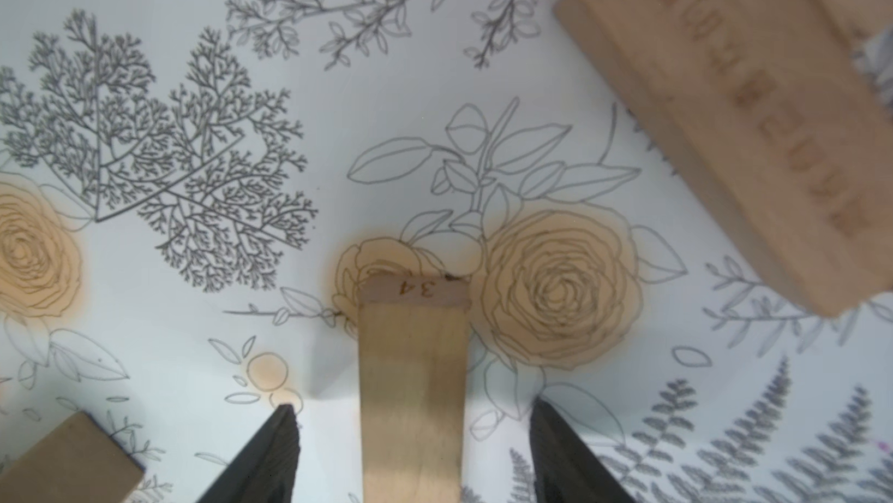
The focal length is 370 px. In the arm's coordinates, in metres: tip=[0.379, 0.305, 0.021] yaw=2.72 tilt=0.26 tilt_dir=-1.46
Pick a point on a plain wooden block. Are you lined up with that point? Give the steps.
Plain wooden block: at (413, 338)
Going straight down, the gripper lands at: (411, 423)
Gap right in the picture ≈ 0.001 m
Gap up in the picture ≈ 0.028 m
Picture right, in the arm's axes = (cos(yaw), sin(yaw)) = (cos(2.72), sin(2.72)) = (-0.912, 0.409)
Picture up, in the arm's axes = (-sin(yaw), cos(yaw)) = (-0.409, -0.912)
Move = gap right × picture right + gap up × picture up = 0.001 × (-0.912, 0.409) + 0.028 × (-0.409, -0.912) = (-0.012, -0.025) m
New position = tip + move = (0.379, 0.305) + (-0.012, -0.025) = (0.367, 0.280) m
Distance to move = √((-0.012)² + (-0.025)²) = 0.028 m
Lined up (within 0.02 m)? 0.028 ≥ 0.02, so no
